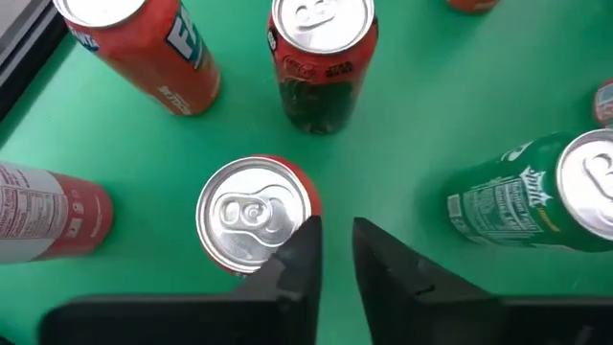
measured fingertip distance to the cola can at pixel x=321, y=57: 10.1 centimetres.
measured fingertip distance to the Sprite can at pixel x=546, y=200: 12.3 centimetres.
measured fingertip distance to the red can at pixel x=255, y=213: 5.1 centimetres.
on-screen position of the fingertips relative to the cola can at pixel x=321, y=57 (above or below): Below.
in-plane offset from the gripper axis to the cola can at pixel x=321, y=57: 0.4 centimetres to the left, 5.8 centimetres up.
